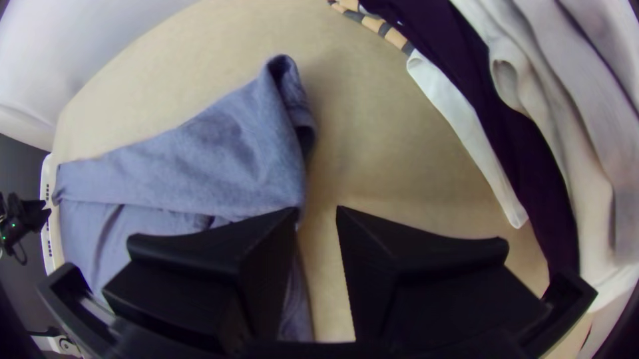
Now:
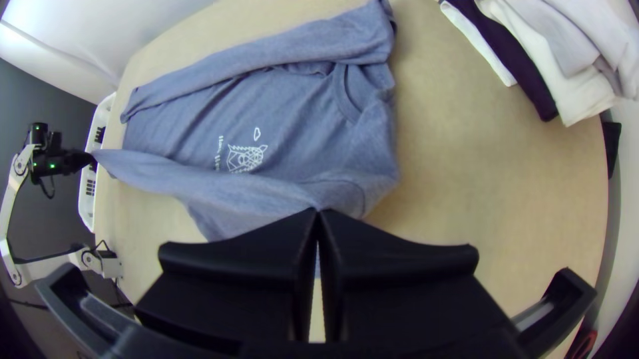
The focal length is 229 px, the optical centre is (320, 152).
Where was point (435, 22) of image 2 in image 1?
[395, 98]
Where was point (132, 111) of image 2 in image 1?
[59, 196]
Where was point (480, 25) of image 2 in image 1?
[490, 120]
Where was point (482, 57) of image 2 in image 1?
[479, 171]
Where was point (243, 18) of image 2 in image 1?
[128, 92]
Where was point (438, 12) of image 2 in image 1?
[402, 73]
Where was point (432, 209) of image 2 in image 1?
out of view
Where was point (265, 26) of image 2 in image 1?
[143, 110]
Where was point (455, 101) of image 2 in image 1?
hidden
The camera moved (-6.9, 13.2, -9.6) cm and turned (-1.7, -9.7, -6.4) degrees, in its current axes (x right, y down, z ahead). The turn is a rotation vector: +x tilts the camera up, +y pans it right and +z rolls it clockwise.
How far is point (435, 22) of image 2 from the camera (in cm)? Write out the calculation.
Same point in image 1: (395, 98)
Lens distortion: too large to triangulate
Depth ≈ 22.8 cm
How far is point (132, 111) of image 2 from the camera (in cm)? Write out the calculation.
Same point in image 1: (59, 196)
Lens distortion: too large to triangulate
Depth ≈ 43.0 cm
